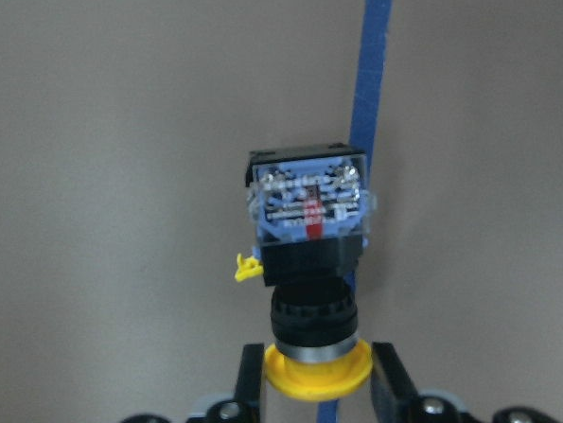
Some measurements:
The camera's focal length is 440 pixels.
Query: what's the real distance the spot at pixel (286, 227) to the spot at pixel (364, 72)
(Unit: cm) Tell me briefly.
Result: ~7.0cm
Query: what's the real distance the spot at pixel (219, 360) to the spot at pixel (3, 248)
(Unit: cm) Tell me briefly.
Result: ~10.2cm
Query: what's the real distance the spot at pixel (408, 227) to the spot at pixel (409, 12)
(Unit: cm) Tell me briefly.
Result: ~8.3cm
Query: Say the depth of the spot at pixel (364, 72). (Unit: cm) Tell me briefly.
Result: Roughly 17.0cm.
Query: camera to the spot at pixel (488, 289) distance pls
(Unit: cm) Answer in a sentence.
Result: It's 18.2cm away.
Query: How far off is the spot at pixel (286, 227) from whoever took this picture (cm)? Tell me briefly.
Result: 14.8cm.
Query: Depth to the spot at pixel (219, 360), please. (Unit: cm) Answer in a sentence.
Result: It's 18.9cm away.
Query: Please report the distance between the lens and the spot at pixel (408, 227). (Unit: cm) Tell me briefly.
Result: 17.9cm or so.
